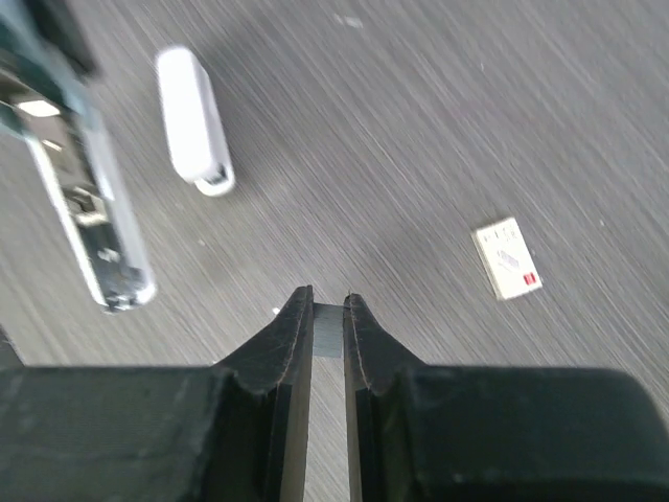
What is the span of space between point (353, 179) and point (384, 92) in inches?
2.91

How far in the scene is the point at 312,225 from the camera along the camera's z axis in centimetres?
32.1

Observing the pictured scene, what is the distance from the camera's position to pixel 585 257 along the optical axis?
0.311 meters

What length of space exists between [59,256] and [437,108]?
1.069 feet

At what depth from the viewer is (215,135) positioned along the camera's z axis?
0.298 meters

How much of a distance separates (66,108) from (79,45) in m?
0.044

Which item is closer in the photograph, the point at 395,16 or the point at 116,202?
the point at 116,202

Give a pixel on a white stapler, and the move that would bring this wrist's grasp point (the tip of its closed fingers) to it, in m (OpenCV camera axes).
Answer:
[193,121], offset (-0.094, -0.106, 0.128)

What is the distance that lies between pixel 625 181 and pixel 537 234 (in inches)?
3.15

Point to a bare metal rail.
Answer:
[88, 224]

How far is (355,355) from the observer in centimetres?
8.7

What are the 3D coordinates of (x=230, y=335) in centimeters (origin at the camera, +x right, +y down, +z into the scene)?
(-8.2, 6.6, 31.9)

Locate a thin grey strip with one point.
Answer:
(327, 332)

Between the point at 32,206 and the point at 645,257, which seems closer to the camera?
the point at 645,257

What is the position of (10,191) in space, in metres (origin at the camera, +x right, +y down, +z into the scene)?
(-0.267, -0.048, 0.332)

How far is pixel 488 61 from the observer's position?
32.3 cm

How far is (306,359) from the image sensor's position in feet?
0.342

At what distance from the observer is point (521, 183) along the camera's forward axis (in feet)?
1.037

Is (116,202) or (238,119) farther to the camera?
(238,119)

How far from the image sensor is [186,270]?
32.3 cm
